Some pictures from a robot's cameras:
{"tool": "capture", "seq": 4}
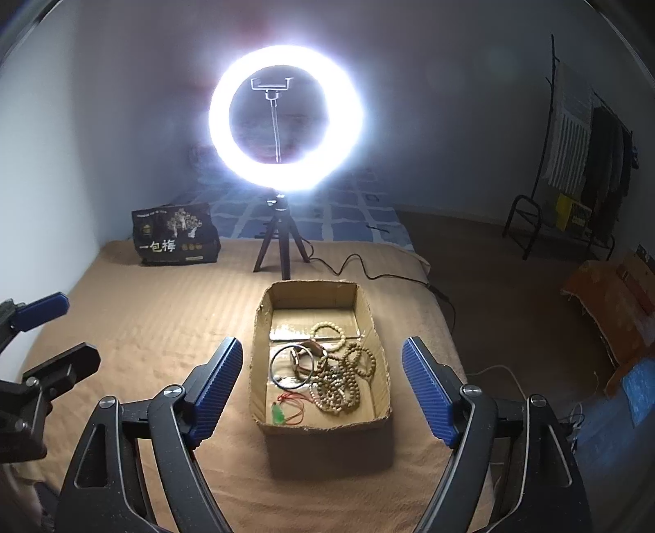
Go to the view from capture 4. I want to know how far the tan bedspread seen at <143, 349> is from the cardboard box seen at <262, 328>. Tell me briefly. Roughly 9.7 inches in a straight line.
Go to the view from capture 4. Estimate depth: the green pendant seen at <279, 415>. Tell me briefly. Looks like 11.7 inches.
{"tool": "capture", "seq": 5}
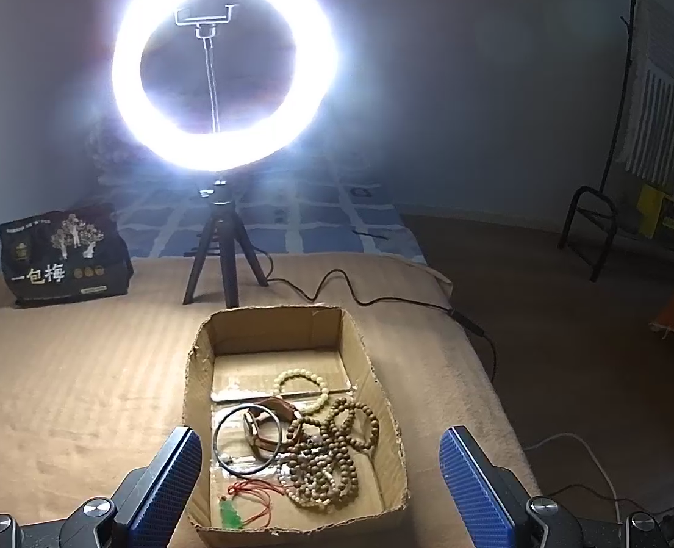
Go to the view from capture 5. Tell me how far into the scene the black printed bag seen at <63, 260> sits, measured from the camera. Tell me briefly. I'd say 19.3 inches.
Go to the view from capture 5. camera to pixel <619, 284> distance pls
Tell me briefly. Maybe 58.1 inches.
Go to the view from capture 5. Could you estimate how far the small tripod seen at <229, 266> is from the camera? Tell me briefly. Maybe 18.5 inches.
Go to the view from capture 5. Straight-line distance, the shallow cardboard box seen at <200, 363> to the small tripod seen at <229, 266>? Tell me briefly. Close to 5.6 inches.
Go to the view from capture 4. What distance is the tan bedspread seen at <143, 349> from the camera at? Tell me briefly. Roughly 14.5 inches from the viewpoint.
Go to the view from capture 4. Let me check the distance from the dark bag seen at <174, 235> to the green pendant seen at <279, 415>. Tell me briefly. roughly 19.3 inches
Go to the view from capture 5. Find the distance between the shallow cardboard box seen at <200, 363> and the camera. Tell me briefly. That's 14.6 inches.
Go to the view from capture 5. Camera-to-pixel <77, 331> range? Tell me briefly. Looks like 17.9 inches.
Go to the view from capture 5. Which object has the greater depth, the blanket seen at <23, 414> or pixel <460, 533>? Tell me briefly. The blanket seen at <23, 414> is the farther one.
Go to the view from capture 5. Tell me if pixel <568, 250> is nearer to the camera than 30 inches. no
